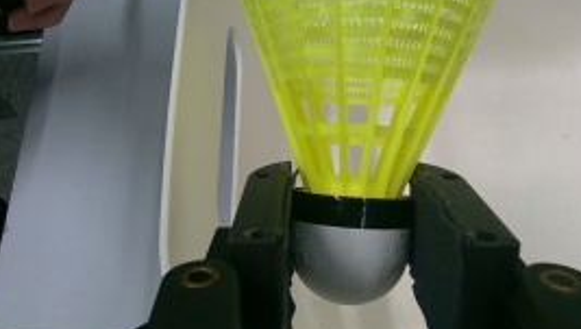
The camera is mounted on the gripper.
For the yellow shuttlecock at (x=366, y=68) and point (x=92, y=33), which is farther from the camera? Answer: It's point (x=92, y=33).
Point (x=72, y=75) — depth (inches)? Roughly is fine. Answer: It's about 12 inches away.
Could you tell me how far apart the yellow shuttlecock at (x=366, y=68) and point (x=220, y=131) really are (inches)? Roughly is fine. Answer: I'd say 3 inches.
Give the depth of point (x=220, y=131) relative to the camera. [inches] Roughly is fine. Answer: 6 inches or so.
Depth-wise, how much farther is point (x=3, y=123) than point (x=397, y=249) (inches)? Roughly is fine. Answer: Around 40 inches deeper.
From the viewpoint of this shot, is point (x=455, y=216) under 6 inches away? Answer: yep
